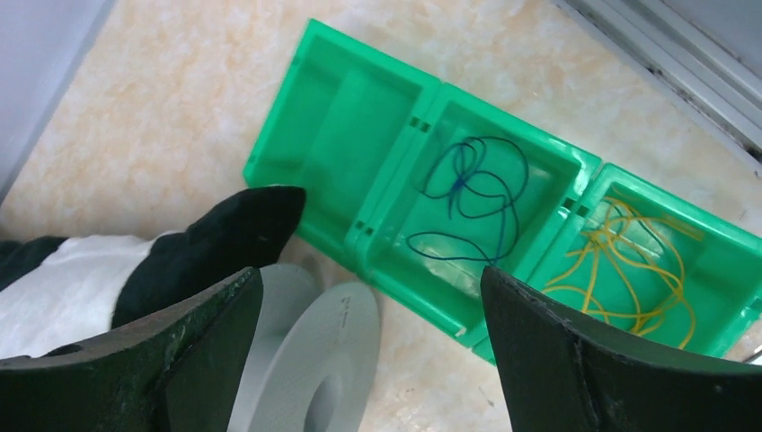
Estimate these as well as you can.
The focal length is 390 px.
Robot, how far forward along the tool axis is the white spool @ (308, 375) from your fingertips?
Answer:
That'd be 1.0 centimetres.
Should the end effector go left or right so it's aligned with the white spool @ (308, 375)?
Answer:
Should be left.
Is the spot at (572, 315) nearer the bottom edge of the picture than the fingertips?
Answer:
Yes.
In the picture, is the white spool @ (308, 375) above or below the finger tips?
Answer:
In the picture, the white spool @ (308, 375) is below the finger tips.
